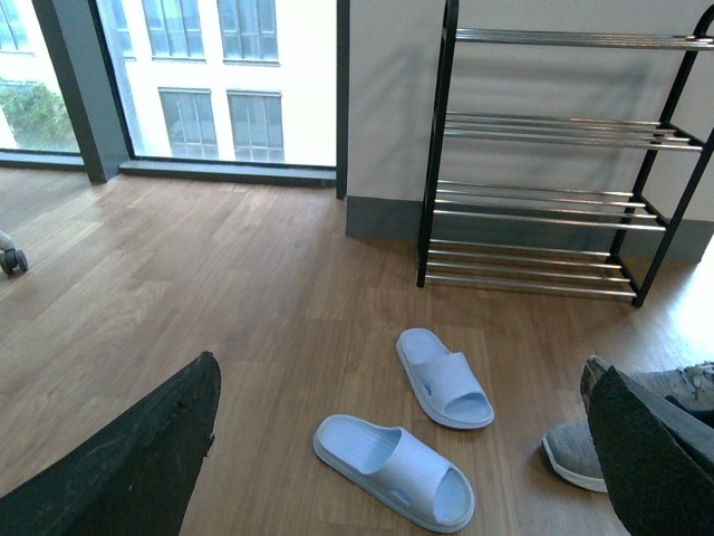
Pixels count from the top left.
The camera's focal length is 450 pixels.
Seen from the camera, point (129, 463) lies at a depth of 2.7 in.
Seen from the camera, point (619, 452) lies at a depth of 3.3 in.
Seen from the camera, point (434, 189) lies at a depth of 34.7 in.
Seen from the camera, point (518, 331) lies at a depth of 34.2 in.
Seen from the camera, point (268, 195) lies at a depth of 56.1 in.
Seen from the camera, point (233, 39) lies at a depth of 63.0 in.
